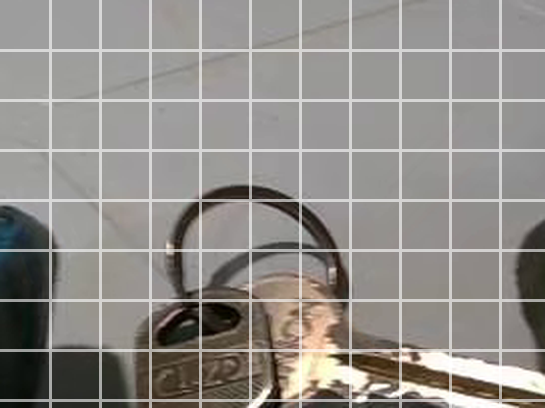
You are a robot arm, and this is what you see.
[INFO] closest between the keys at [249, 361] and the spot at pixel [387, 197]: The keys at [249, 361].
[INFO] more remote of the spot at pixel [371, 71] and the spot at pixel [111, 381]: The spot at pixel [371, 71].
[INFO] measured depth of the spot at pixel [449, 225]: 131 mm.
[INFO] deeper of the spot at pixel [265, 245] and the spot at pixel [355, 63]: The spot at pixel [355, 63].
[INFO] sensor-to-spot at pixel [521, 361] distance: 108 mm.
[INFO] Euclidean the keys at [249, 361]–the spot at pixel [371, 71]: 86 mm.
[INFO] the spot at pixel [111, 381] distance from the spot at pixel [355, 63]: 92 mm.
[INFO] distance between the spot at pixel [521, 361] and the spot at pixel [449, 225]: 29 mm.
